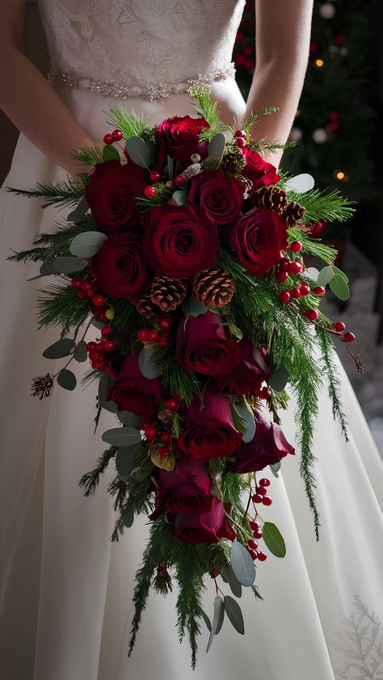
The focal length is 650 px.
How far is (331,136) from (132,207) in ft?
7.23

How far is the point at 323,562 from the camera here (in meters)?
1.11

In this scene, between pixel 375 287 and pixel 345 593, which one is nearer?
pixel 345 593

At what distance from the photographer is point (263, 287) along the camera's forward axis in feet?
2.37

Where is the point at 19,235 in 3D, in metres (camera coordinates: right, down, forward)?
(-0.29, -0.18, 1.10)

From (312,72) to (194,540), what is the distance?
7.85ft

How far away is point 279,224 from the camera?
69 cm

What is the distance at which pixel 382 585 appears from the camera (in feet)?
3.68

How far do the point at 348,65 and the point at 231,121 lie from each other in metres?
1.84

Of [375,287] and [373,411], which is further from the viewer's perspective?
[375,287]

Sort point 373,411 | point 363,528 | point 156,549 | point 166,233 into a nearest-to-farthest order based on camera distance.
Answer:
point 166,233 → point 156,549 → point 363,528 → point 373,411

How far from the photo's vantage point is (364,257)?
3.17m

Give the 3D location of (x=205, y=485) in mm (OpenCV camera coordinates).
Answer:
(16, 165, 729)

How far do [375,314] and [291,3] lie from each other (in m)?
1.93

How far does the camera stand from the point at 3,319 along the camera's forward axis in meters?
1.07

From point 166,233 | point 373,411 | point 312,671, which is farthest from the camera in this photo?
point 373,411

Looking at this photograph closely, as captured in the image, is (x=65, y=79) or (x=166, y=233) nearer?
(x=166, y=233)

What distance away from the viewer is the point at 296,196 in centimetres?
78

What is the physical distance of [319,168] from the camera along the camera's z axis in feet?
9.00

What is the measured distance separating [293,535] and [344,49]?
2.22 metres

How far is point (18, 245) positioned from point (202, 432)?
57cm

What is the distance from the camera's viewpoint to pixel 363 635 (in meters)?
1.05

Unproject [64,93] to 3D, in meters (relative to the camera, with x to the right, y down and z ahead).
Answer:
(-0.22, -0.42, 1.09)
